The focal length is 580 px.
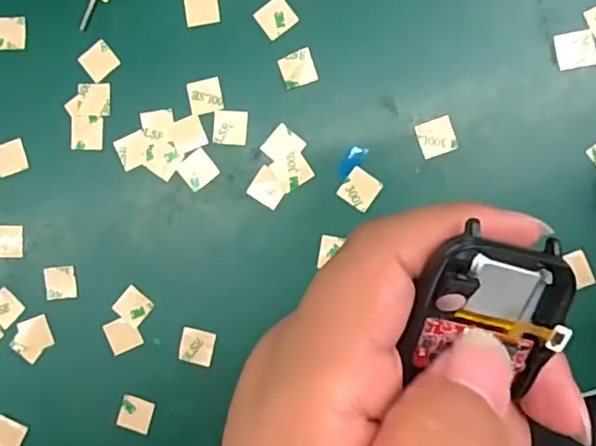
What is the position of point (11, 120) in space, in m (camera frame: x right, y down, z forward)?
(-0.139, -0.050, 0.266)

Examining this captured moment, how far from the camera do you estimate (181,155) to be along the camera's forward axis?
0.264m

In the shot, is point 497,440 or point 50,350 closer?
point 497,440

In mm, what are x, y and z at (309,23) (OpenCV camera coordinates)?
(5, -91, 259)

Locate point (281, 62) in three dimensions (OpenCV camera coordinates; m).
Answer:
(-0.008, -0.073, 0.258)

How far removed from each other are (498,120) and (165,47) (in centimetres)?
15.2

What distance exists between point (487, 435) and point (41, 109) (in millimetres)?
233

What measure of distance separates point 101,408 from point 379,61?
20.6cm

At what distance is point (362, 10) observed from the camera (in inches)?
10.16

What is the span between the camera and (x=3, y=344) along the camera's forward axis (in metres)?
0.274

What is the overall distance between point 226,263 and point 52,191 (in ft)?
0.296

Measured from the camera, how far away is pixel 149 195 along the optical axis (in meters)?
0.265

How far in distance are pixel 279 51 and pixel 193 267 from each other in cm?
10.7

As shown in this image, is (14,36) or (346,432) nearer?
(346,432)

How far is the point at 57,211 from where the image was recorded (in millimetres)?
267

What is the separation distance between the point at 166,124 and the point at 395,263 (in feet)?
0.510

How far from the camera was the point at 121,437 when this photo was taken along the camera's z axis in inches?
10.69

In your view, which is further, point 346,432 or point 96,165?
point 96,165

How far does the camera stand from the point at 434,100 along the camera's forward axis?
0.259 meters

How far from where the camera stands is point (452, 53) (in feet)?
0.848

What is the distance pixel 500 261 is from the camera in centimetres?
15.0
